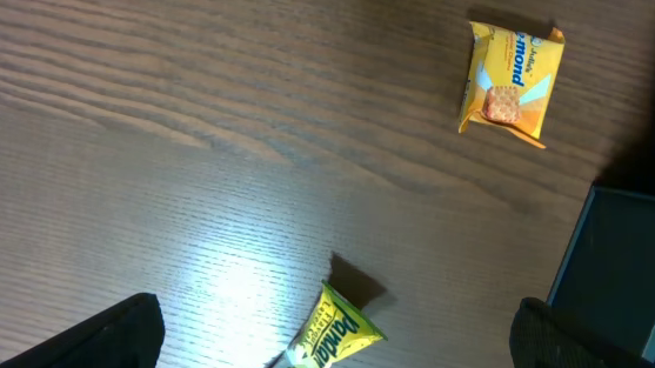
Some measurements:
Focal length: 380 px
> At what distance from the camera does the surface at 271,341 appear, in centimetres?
28.7
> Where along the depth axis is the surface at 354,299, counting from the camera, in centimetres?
28.2
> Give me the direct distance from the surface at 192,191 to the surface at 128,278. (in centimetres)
8.1
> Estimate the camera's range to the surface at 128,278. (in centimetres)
28.1
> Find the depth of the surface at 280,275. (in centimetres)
28.0
